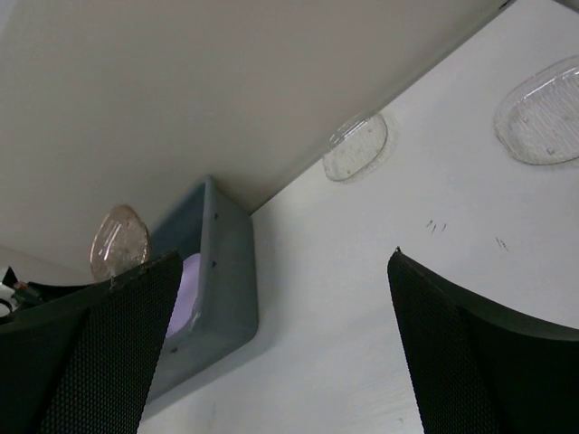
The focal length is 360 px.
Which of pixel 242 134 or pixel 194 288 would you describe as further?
pixel 194 288

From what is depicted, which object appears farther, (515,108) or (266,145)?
(266,145)

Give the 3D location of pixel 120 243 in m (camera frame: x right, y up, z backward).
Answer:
(-0.285, -0.047, -0.568)

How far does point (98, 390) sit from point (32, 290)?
563 mm

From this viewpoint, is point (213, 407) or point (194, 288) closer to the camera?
point (213, 407)

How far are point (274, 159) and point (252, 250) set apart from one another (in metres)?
0.202

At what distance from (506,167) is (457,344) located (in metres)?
0.432

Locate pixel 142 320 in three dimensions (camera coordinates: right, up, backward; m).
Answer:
(-0.050, -0.034, -0.113)

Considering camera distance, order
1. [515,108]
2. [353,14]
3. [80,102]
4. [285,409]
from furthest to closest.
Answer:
[80,102], [353,14], [285,409], [515,108]

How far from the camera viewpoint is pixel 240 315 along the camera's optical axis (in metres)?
0.617

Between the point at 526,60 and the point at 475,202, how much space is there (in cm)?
22.5

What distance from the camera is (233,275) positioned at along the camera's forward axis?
0.651 meters

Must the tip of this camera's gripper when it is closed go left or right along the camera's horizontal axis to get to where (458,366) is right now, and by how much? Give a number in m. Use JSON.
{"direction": "right", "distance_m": 0.045}

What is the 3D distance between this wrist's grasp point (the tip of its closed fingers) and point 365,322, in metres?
0.378

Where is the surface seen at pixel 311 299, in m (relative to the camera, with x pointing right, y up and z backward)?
(0.023, -0.140, -0.582)

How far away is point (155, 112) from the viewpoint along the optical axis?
2.161ft

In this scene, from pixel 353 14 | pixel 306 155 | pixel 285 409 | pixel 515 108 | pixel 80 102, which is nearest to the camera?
pixel 515 108

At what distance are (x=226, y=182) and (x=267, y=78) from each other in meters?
0.264

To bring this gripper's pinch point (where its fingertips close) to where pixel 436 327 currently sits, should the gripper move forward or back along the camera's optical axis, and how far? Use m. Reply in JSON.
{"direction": "back", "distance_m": 0.051}

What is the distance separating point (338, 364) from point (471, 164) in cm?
33.0

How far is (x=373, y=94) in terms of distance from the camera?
68.0 centimetres

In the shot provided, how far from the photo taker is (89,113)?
2.110ft

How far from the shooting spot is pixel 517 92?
0.479m

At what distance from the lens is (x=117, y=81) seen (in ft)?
1.993

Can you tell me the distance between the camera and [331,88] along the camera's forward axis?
2.175 ft

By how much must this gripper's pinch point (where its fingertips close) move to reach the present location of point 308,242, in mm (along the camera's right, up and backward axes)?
(26, -33, -502)

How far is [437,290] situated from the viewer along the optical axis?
0.327ft
